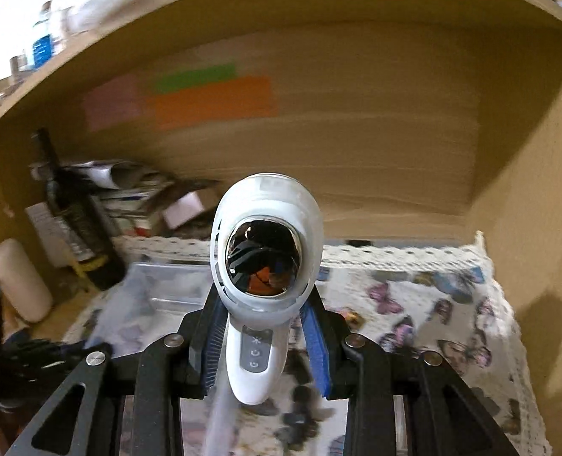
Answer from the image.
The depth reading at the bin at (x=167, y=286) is 31.9 cm.
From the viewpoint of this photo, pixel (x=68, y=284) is 39.0 cm away.
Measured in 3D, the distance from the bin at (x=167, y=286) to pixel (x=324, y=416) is 24.9 cm.
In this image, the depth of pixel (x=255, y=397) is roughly 11.5 cm.
